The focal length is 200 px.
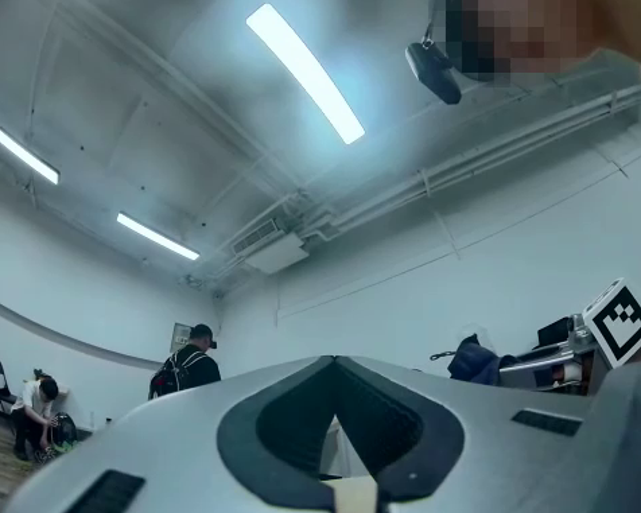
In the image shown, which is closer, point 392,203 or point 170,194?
point 392,203

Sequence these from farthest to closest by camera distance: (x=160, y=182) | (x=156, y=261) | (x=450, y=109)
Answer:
(x=156, y=261)
(x=160, y=182)
(x=450, y=109)

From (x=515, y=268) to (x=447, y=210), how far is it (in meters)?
1.02

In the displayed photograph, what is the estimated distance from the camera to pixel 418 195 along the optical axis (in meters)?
2.04

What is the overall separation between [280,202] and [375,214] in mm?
1084

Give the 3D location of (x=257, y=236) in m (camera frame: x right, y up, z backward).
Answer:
(-0.842, 0.270, -2.685)

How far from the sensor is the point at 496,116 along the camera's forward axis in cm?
186.6

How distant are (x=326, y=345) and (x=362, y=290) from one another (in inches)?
32.90

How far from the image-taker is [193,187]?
2530 millimetres

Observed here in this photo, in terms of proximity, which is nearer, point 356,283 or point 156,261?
point 356,283

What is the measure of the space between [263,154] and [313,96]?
1243mm

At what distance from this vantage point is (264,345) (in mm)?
3107

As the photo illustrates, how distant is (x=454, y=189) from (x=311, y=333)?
2.67 meters

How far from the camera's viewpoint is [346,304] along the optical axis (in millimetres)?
2498

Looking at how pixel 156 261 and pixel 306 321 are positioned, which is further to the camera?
pixel 156 261

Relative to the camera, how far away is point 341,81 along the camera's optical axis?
1.76 metres

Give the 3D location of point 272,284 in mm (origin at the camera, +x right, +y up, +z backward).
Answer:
(-854, -503, -3582)

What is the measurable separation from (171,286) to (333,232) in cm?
353.4

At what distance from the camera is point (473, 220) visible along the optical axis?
190.0 cm

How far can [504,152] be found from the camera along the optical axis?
1.50m

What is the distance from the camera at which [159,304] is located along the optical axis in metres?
3.37

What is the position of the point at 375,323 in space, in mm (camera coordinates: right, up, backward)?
(606, -764, -2168)

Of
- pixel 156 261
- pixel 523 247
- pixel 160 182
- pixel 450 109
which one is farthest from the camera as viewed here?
pixel 156 261
